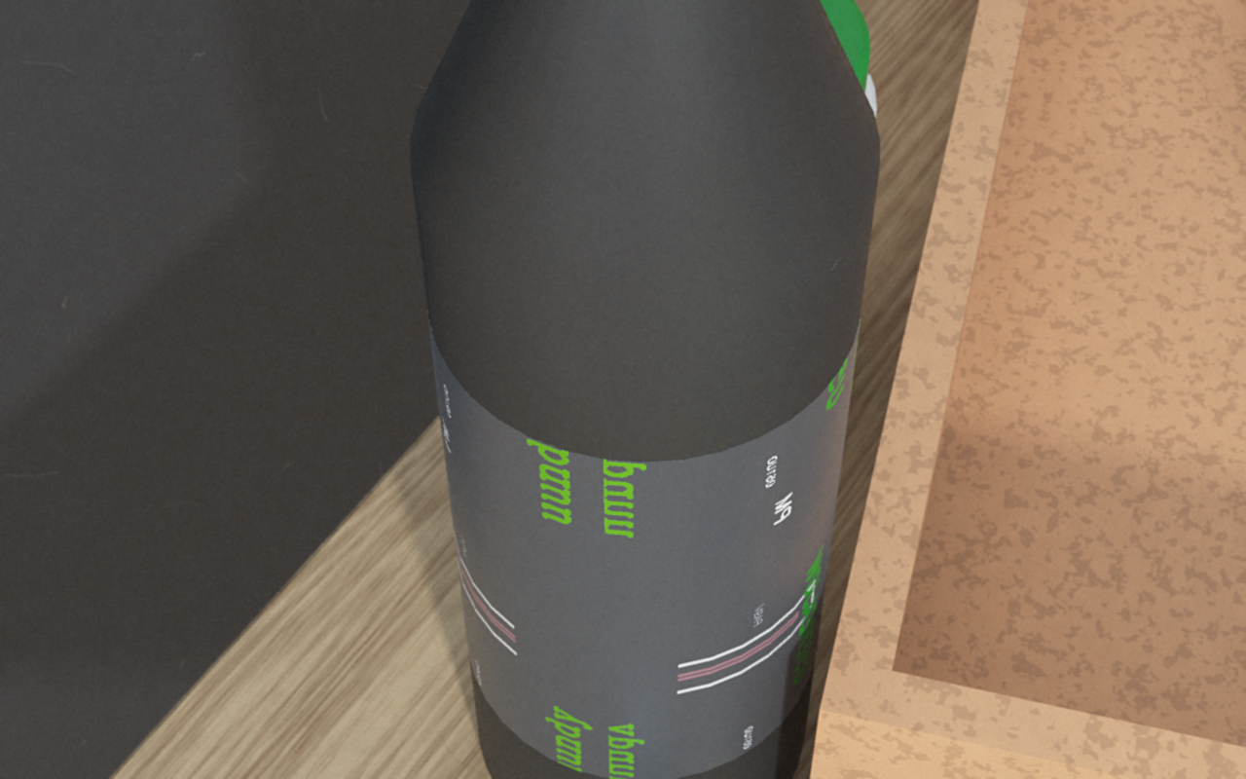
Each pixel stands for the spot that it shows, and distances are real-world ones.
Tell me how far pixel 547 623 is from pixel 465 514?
0.03m

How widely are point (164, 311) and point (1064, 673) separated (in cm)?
39.4

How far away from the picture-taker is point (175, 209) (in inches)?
28.72

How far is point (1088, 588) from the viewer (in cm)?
49.4

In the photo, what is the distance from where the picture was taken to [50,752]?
32.28 inches

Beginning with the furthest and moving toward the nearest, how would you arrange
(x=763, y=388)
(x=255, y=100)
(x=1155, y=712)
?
(x=255, y=100)
(x=1155, y=712)
(x=763, y=388)

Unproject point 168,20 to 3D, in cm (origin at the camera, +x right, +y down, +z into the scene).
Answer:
(-14.9, -12.1, 67.9)

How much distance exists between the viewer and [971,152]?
1.589 ft

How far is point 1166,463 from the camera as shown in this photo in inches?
20.35

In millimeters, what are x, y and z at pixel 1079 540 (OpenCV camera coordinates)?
(111, 37, 503)

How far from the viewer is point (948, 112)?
60.3 cm

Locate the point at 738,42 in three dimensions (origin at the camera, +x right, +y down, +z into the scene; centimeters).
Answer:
(1.6, -4.9, 29.3)

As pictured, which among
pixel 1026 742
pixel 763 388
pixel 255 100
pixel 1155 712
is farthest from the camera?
pixel 255 100

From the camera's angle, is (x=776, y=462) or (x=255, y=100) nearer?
(x=776, y=462)

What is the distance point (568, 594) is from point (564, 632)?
1.4 centimetres

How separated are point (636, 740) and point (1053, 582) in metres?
0.13

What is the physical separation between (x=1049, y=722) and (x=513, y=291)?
146mm

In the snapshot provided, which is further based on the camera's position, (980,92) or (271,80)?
(271,80)

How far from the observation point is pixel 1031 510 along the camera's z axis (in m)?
0.51

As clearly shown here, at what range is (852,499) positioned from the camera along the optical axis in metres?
0.52

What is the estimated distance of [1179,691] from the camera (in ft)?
1.56

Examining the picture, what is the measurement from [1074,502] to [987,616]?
41 mm
